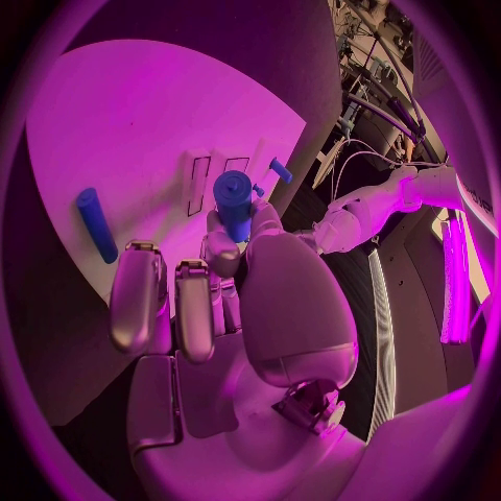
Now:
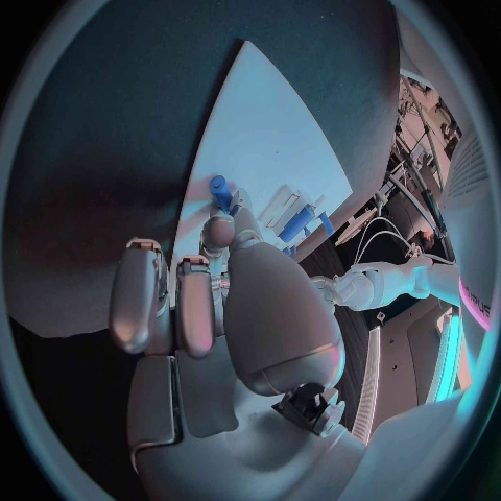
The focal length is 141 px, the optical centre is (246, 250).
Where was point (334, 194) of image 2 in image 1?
[280, 133]
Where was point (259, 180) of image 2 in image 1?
[137, 172]
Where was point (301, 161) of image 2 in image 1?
[188, 111]
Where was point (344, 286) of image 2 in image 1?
[324, 232]
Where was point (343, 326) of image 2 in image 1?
[340, 262]
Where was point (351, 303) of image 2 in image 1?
[337, 247]
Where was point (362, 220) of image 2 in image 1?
[333, 153]
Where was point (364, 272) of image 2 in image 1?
[344, 207]
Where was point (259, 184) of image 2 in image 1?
[141, 177]
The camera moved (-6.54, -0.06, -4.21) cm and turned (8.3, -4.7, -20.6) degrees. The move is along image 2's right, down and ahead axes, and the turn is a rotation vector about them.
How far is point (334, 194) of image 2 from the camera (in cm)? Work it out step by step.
Same point in image 1: (280, 133)
Lens distortion: too large to triangulate
Estimated depth ≈ 25.1 cm
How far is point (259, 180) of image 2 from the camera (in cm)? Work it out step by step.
Same point in image 1: (137, 172)
Lens distortion: too large to triangulate
Estimated depth ≈ 13.2 cm
